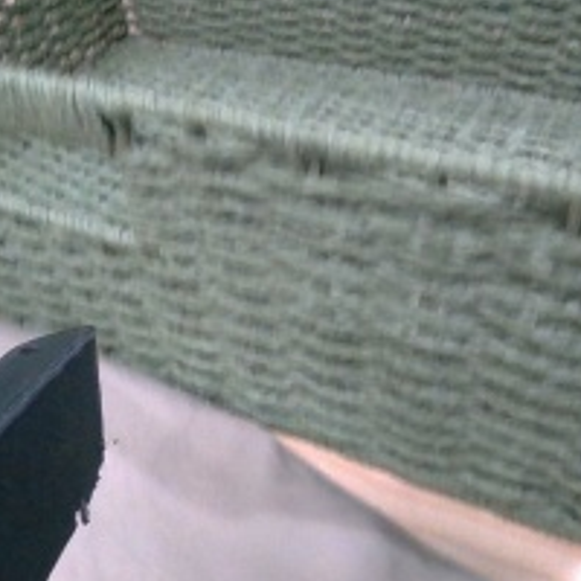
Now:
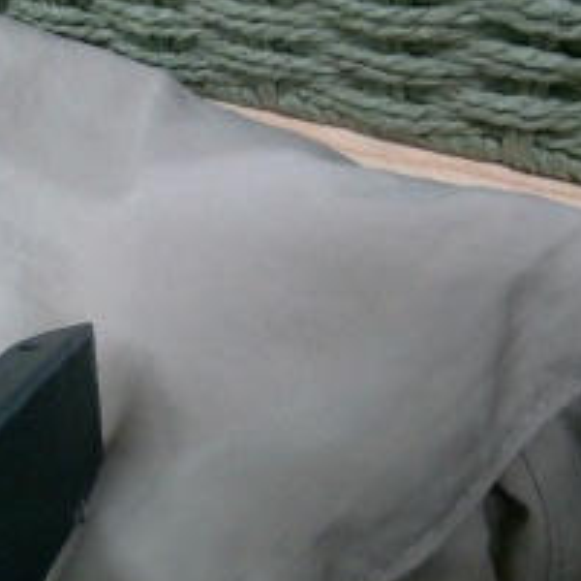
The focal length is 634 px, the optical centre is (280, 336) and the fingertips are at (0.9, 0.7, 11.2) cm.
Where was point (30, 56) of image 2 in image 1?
[180, 412]
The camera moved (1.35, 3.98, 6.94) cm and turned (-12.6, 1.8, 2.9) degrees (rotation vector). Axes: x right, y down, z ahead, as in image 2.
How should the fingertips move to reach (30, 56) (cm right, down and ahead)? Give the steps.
Match in image 1: (180, 412)
Lens distortion: small
With the camera's turn undone = (180, 412) rotated by (12.6, -1.8, -2.9) degrees = (160, 278)
Shift in y = 278 - 56 = 222 px
Pixels from centre = 278 - 336 = -58 px
Depth = (focal length * move down - pixels from centre * move ahead) / shift = (634 * 3.98 - (-58) * 6.94) / 222 = (2523.32 - (-402.52)) / 222 = 2925.84 / 222 = 13.2 cm
Right of the camera = (x - centre x) * depth / focal length = (30 - 280) * 13.2 / 634 = -5.2 cm
Down from the camera = (y - centre y) * depth / focal length = (56 - 336) * 13.2 / 634 = -5.8 cm
From the fingertips = (right, down, depth) - fingertips = (-5.2, -5.8, 13.2) - (0.9, 0.7, 11.2) = (-6.1, -6.5, 2.0) cm
Would the fingertips close on that exact spot? no
